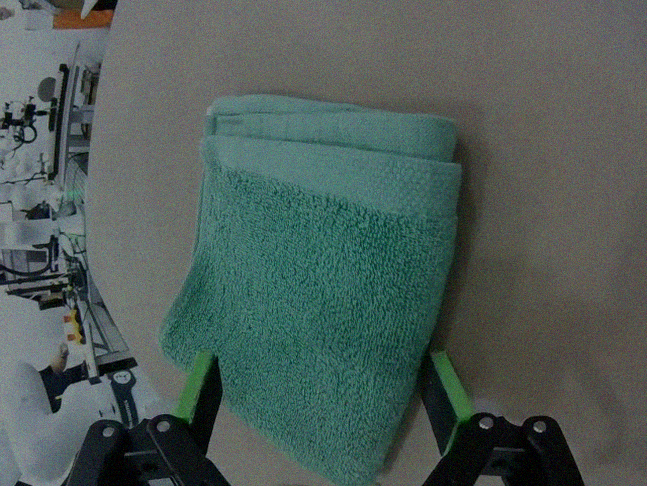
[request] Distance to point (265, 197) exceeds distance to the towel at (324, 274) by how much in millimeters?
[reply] 23
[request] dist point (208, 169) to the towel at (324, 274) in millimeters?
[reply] 117
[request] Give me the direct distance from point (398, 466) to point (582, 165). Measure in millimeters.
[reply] 158
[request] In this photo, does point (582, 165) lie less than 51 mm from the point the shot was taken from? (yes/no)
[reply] No.
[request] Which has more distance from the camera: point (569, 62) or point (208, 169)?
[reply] point (208, 169)
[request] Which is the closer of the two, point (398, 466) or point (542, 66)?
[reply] point (542, 66)
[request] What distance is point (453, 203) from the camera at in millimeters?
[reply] 119
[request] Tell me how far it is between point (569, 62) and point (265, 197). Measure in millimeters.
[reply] 141
